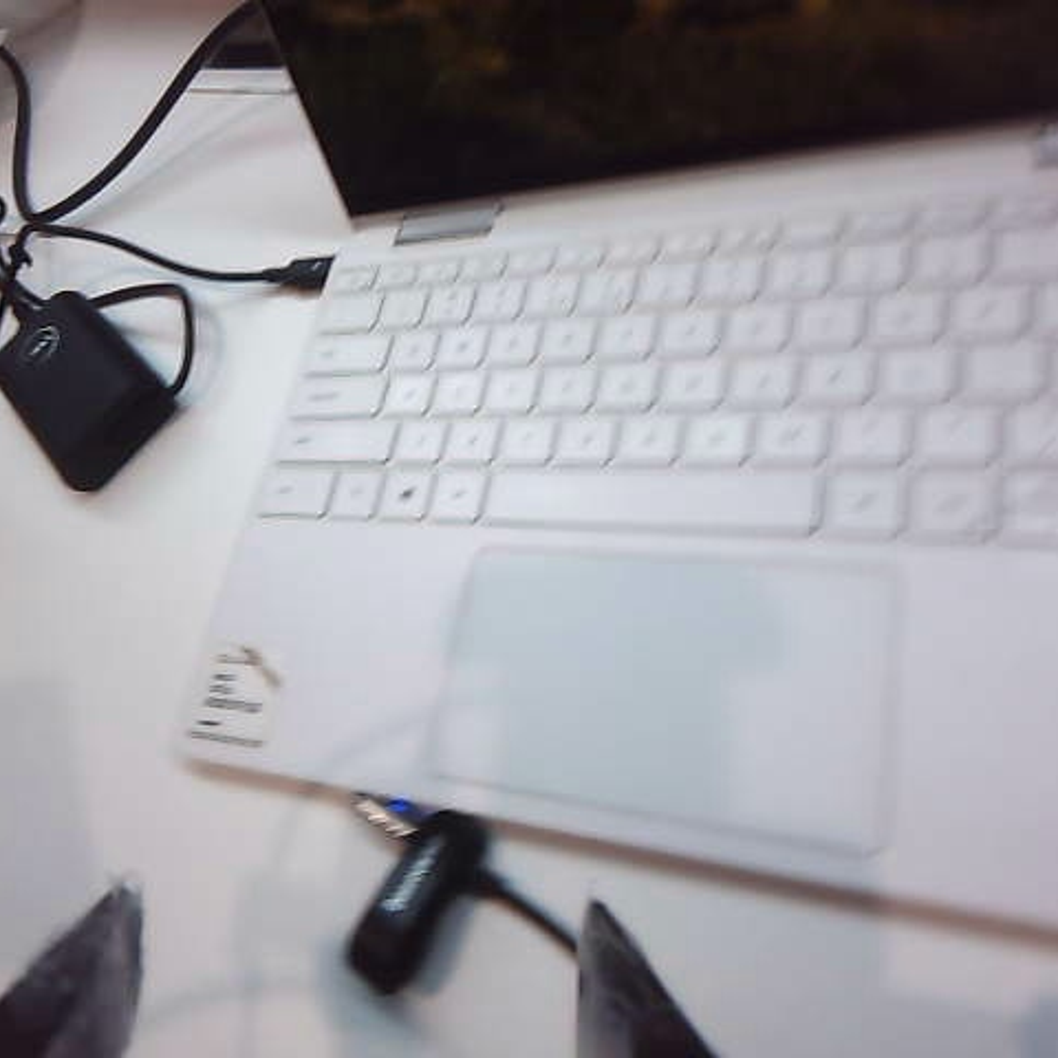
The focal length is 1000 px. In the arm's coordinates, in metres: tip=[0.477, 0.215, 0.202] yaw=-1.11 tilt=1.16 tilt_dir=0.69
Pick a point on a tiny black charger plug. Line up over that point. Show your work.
Tiny black charger plug: pixel (441, 860)
Going straight down, the gripper lands at: (755, 1052)
Offset right in the picture ≈ -0.070 m
Offset up in the picture ≈ 0.043 m
Picture right, in the arm's axes = (cos(yaw), sin(yaw)) = (cos(-1.11), sin(-1.11)) = (0.445, -0.896)
Picture up, in the arm's axes = (-sin(yaw), cos(yaw)) = (0.896, 0.445)
Move = offset right × picture right + offset up × picture up = -0.070 × (0.445, -0.896) + 0.043 × (0.896, 0.445) = (0.007, 0.082) m
New position = tip + move = (0.477, 0.215) + (0.007, 0.082) = (0.484, 0.297) m
Distance to move = √(0.007² + 0.082²) = 0.082 m
Lined up before the move (within 0.02 m)? 0.082 ≥ 0.02, so no
